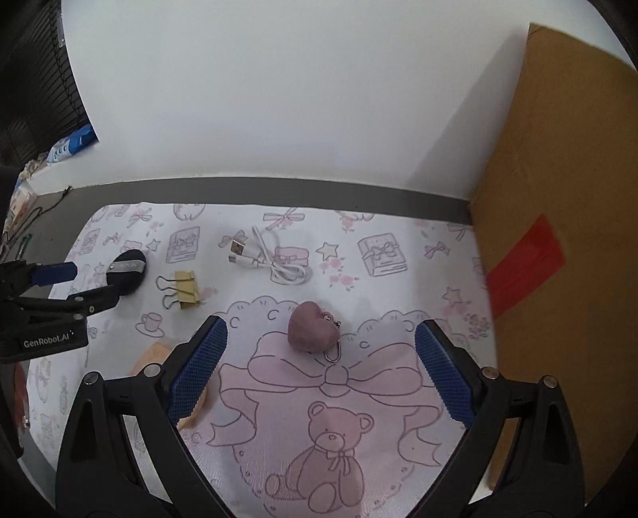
> 2 in of clearance, enough for the pink heart charm?
(A) No
(B) Yes
B
